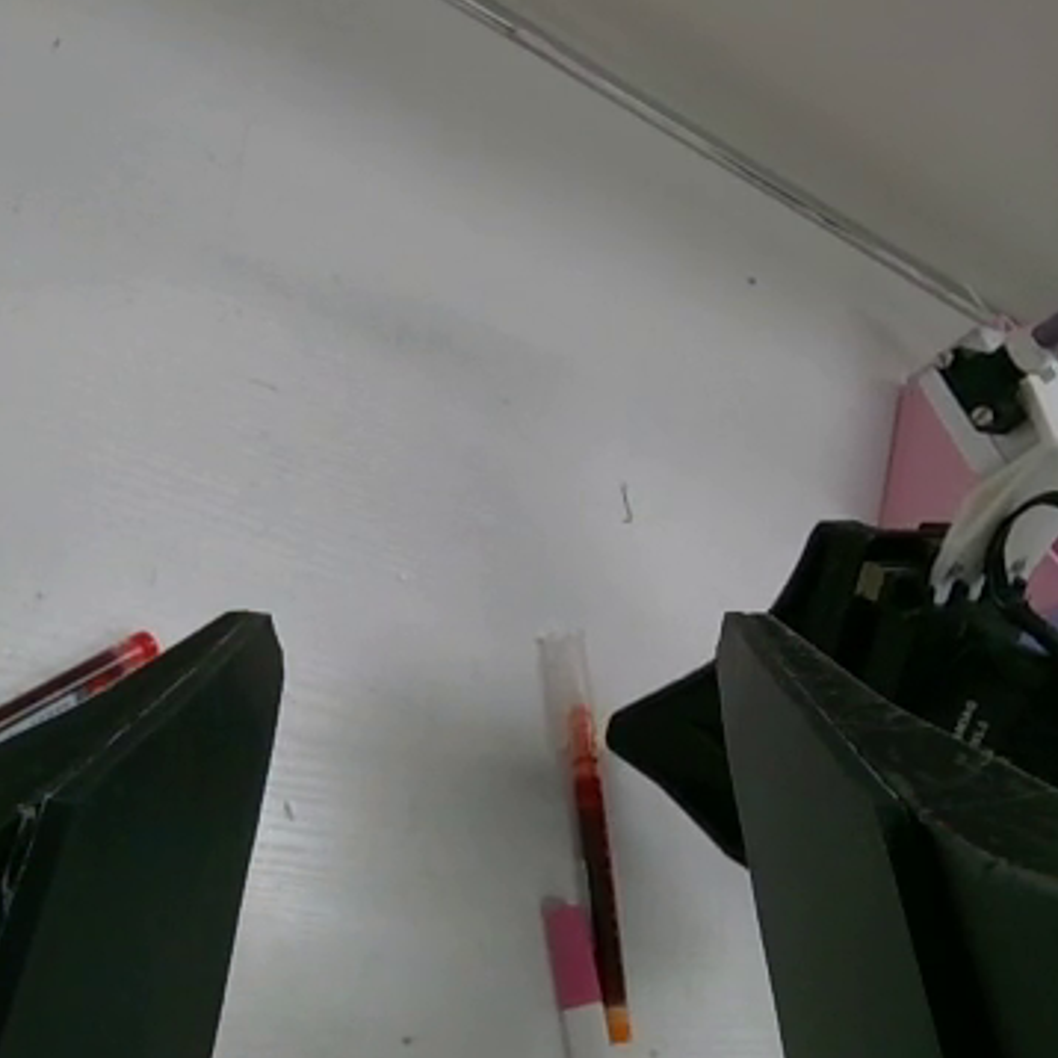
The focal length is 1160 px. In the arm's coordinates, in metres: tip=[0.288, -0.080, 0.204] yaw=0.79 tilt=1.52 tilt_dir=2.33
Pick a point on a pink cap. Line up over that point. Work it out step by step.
Pink cap: pixel (568, 920)
Where the gripper would land: (45, 952)
Gap right in the image ≈ 0.159 m
Gap up in the image ≈ 0.033 m
Image right, in the arm's axes = (cos(yaw), sin(yaw)) = (cos(0.79), sin(0.79)) = (0.704, 0.710)
Image up, in the arm's axes = (-sin(yaw), cos(yaw)) = (-0.710, 0.704)
Move = gap right × image right + gap up × image up = 0.159 × (0.704, 0.710) + 0.033 × (-0.710, 0.704) = (0.089, 0.136) m
Goal = tip + move = (0.288, -0.080) + (0.089, 0.136) = (0.377, 0.056) m
Length of the move = √(0.089² + 0.136²) = 0.163 m
Already lined up (within 0.02 m)? 0.163 ≥ 0.02, so no
